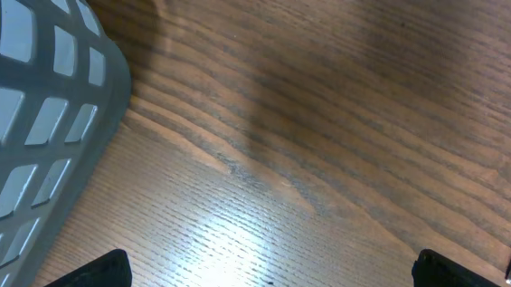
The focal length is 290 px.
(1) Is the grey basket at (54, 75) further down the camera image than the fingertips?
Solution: No.
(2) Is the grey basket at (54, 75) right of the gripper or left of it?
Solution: Left, I think.
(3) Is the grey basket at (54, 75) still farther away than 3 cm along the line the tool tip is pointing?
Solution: yes
